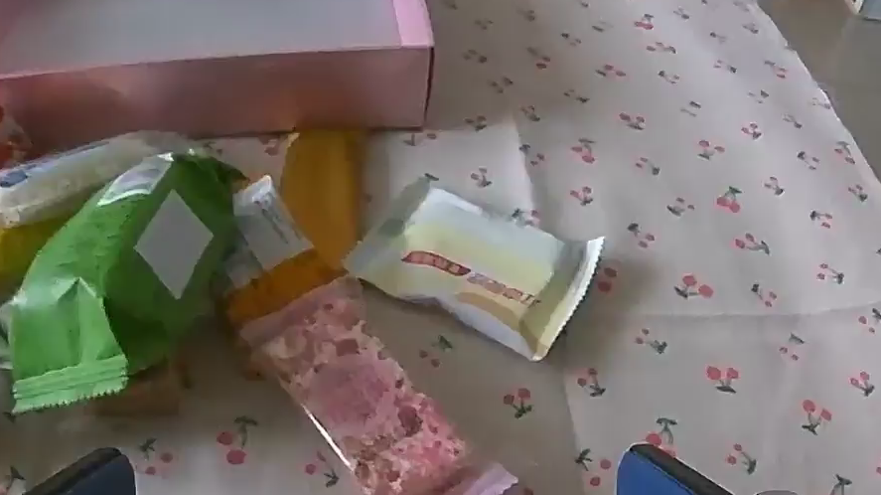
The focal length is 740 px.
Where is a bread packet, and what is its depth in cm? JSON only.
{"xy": [515, 281], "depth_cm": 27.6}
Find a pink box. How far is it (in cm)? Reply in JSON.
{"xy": [245, 12], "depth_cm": 41.4}
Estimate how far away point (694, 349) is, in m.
0.271
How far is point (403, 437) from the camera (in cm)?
22.1
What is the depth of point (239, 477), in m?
0.236
